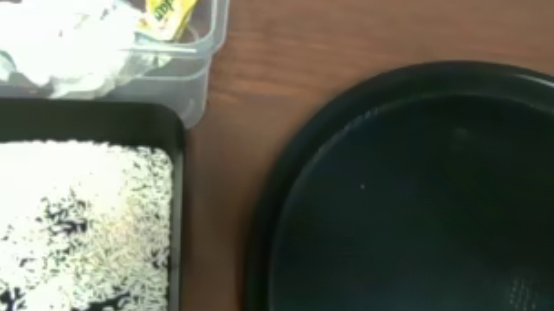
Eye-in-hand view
1. What distance separates the surface at [498, 75] from the surface at [503, 237]? (Unit: centimeters)
Looks like 13 centimetres.
2. Please compute the straight-line distance between the surface at [62, 53] and the surface at [518, 144]. (Unit: centimeters)
Close to 33 centimetres.
3. Identify whichever of the surface at [62, 53] and the surface at [498, 75] lies farther from the camera.
The surface at [498, 75] is deeper.
